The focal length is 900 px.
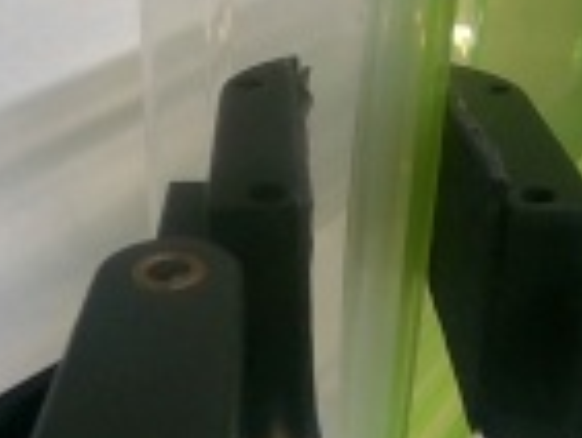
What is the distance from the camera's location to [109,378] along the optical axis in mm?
63

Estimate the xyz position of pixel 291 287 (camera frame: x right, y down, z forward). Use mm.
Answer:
(0, 6, 83)

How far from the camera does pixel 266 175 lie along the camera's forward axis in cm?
8.7

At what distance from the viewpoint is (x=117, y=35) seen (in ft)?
0.638

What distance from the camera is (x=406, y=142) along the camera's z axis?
9.8 centimetres

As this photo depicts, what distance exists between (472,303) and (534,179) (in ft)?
0.046

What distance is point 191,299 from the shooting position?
7.2 centimetres

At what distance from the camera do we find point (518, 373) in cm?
8.6

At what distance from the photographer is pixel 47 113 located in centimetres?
17.6

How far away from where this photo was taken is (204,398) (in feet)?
0.201

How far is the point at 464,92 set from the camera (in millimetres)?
102

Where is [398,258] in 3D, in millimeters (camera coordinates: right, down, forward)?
(12, 4, 103)

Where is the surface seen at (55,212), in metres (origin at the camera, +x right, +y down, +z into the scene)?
(-0.045, -0.001, 0.172)
